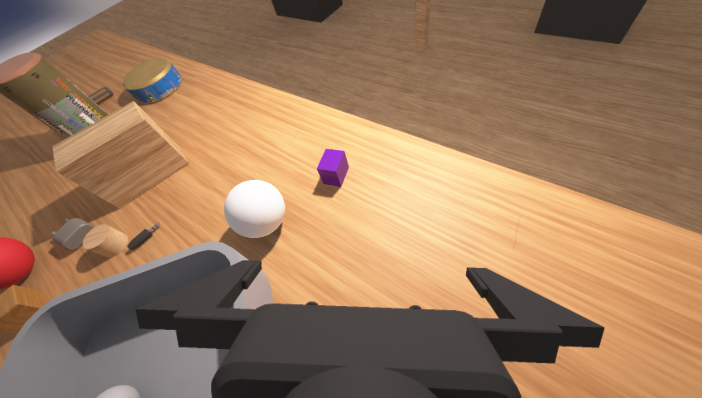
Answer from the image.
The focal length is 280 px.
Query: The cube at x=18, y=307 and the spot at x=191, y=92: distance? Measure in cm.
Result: 35.4 cm.
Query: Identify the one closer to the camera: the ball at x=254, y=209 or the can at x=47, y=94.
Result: The ball.
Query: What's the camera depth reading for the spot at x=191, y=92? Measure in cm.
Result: 46.9 cm.
